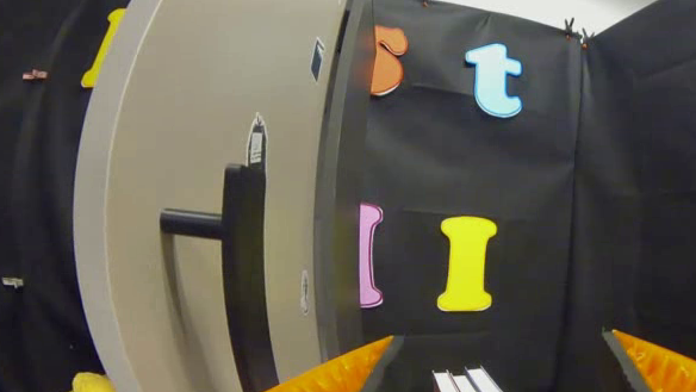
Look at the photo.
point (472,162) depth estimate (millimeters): 982
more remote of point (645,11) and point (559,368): point (559,368)
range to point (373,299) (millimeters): 965
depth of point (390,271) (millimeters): 975
